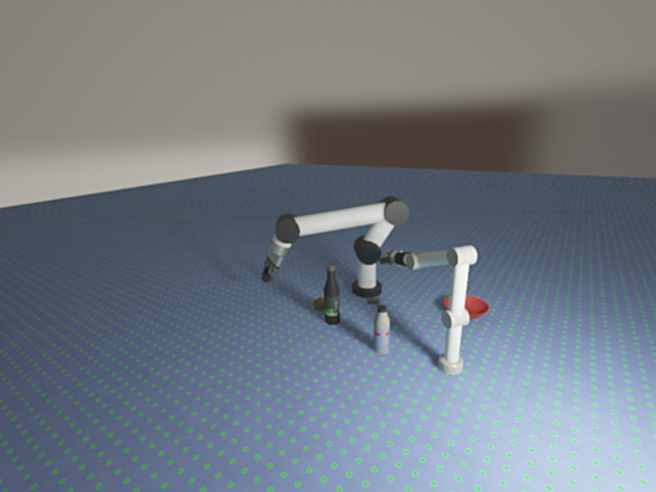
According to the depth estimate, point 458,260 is 3.0 ft from the camera.
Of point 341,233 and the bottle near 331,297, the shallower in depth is the bottle near 331,297.
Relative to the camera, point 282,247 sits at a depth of 4.7 ft.
